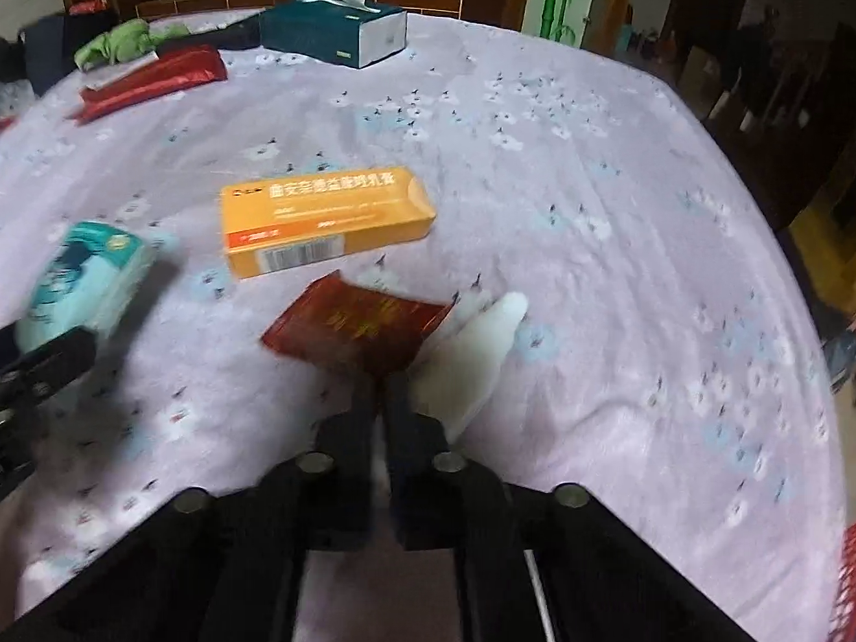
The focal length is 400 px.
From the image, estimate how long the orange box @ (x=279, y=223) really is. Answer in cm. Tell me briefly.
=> Looks like 10.4 centimeters.
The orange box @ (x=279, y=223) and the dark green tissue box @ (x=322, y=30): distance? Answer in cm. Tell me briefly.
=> Looks like 26.7 centimeters.
